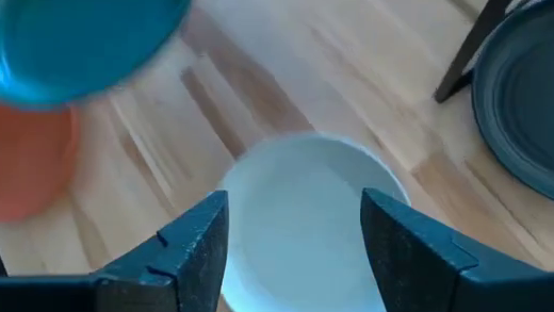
Operator: What depth would a depth sensor at the camera report for the surface at <340, 50>?
Robot: 37.3 centimetres.
Operator: Check whether the off-white plate near <306, 231> lies at a greater depth than the surface at <70, 208>. (Y/N)
Robot: N.
Operator: Please report the distance between the lens and the surface at <438, 38>.
Robot: 35.4 centimetres.
Operator: Please report the distance between the lens and the surface at <469, 267>.
Robot: 6.3 centimetres.
Operator: Any idea how far the surface at <359, 102> is from the off-white plate near <306, 231>?
Robot: 14.3 centimetres.
Operator: Work out how far the surface at <71, 95> is from the camera's viewpoint.
Robot: 24.9 centimetres.
Operator: Would the surface at <359, 102> be more than 62 centimetres from the camera in this shot? (Y/N)
Robot: N.
